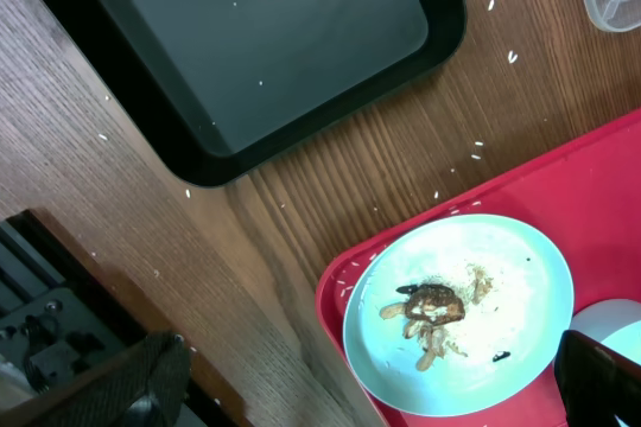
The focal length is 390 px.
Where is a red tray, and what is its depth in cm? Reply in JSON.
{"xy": [615, 193], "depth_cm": 30.3}
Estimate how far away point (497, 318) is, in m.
0.32
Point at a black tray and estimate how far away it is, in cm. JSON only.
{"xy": [198, 153], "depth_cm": 24.7}
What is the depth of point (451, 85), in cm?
26.1
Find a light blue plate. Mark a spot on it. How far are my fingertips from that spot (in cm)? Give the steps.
Where the fingertips would meet: at (369, 350), depth ≈ 9.5 cm
Light blue plate: at (451, 390), depth ≈ 33.5 cm
Forward = object depth - fingertip depth = 33.5 - 9.5 = 24.0 cm
Right of the fingertips ≈ 6.9 cm
Down from the fingertips ≈ 12.0 cm
Straight-line distance = sqrt(forward^2 + right^2 + down^2) = sqrt(24.0^2 + 6.9^2 + 12.0^2) = 27.7 cm
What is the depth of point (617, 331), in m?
0.30
